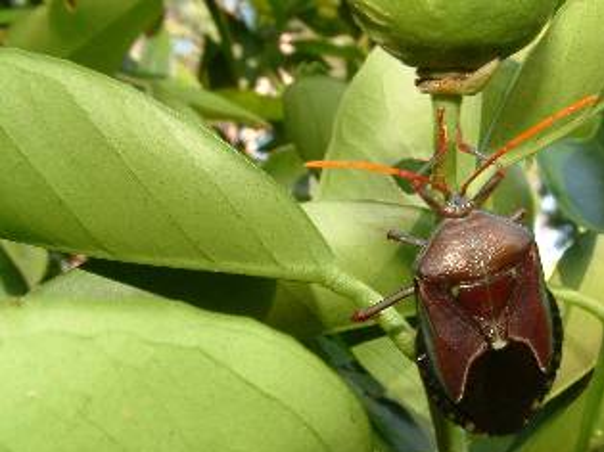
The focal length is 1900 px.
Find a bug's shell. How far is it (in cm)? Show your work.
Location: (486, 322)
Opposite edges: (474, 213), (497, 433)
Span in the image = √((497 - 474)² + (433 - 213)²) = 221 px
Actual span ≈ 2.4 cm
Distance from the camera = focal length × actual span / span in the image = 1900 × 2.4 / 221 = 20.6 cm
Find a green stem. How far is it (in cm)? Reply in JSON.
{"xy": [587, 401], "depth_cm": 20.6}
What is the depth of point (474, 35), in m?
0.182
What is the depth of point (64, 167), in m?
0.172
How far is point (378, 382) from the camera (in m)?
0.233
